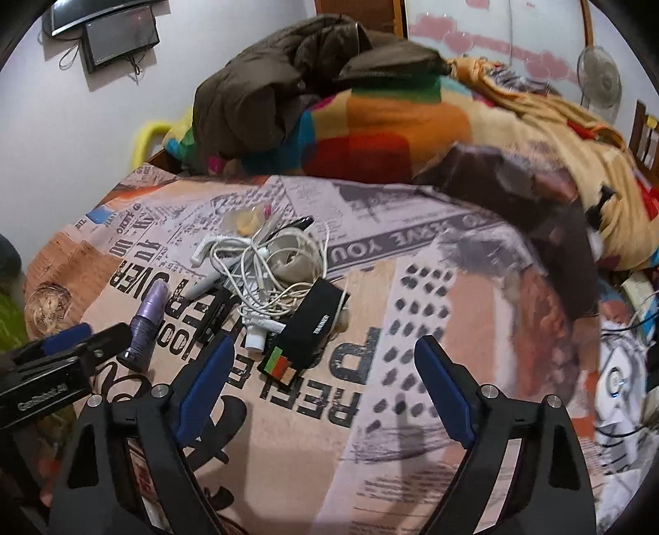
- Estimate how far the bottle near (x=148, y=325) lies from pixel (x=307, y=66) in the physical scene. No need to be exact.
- Approx. 46 centimeters.
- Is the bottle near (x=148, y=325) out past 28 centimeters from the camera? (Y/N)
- N.
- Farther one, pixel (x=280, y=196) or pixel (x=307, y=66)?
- Pixel (x=307, y=66).
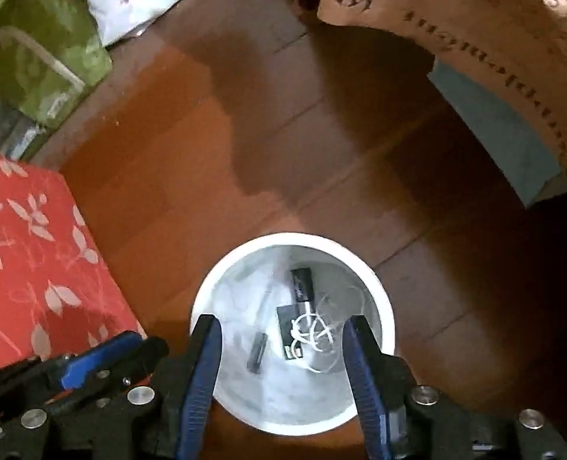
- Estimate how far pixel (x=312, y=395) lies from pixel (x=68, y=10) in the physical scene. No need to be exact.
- Approx. 74 centimeters.
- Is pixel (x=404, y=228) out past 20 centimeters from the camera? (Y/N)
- Y.
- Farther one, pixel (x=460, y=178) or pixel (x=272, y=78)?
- Pixel (x=272, y=78).
